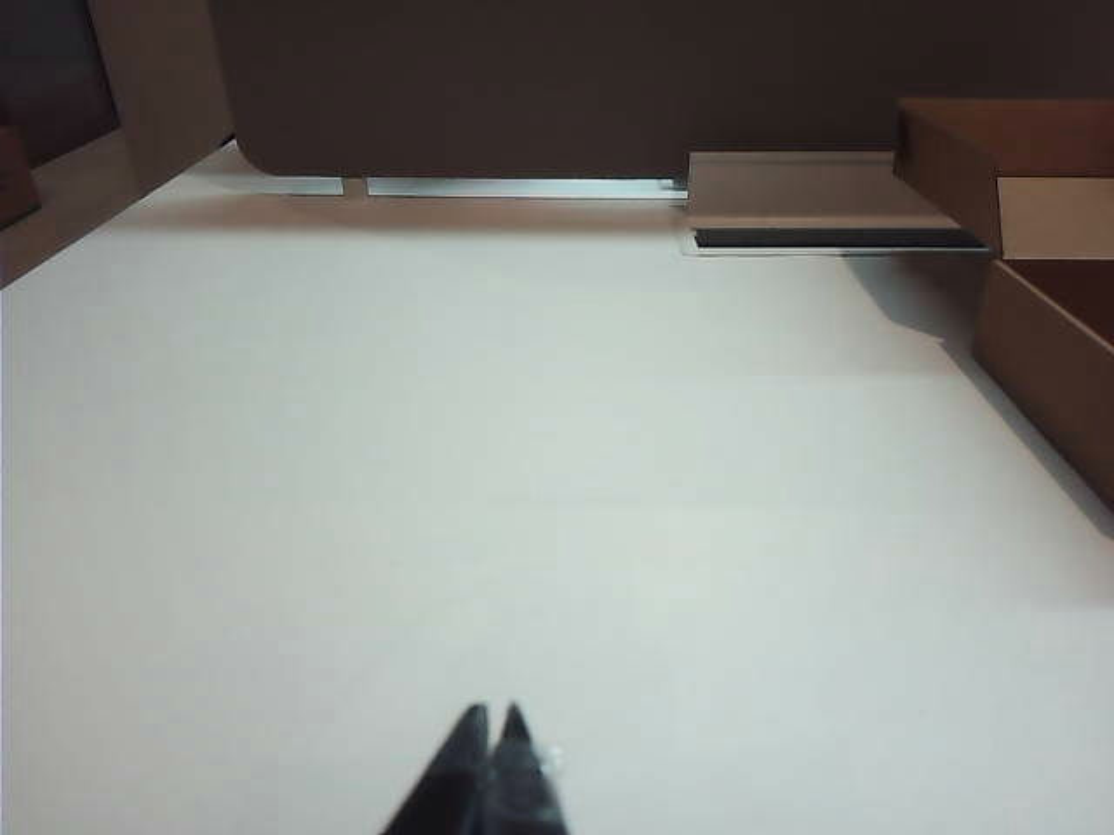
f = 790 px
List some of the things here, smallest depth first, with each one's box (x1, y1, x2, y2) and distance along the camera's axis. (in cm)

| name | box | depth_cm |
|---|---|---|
| brown cardboard box | [975, 261, 1114, 508] | 41.0 |
| brown cardboard box | [895, 99, 1114, 259] | 61.2 |
| dark divider panel | [211, 0, 1114, 177] | 70.8 |
| brown cardboard box | [0, 125, 38, 228] | 286.8 |

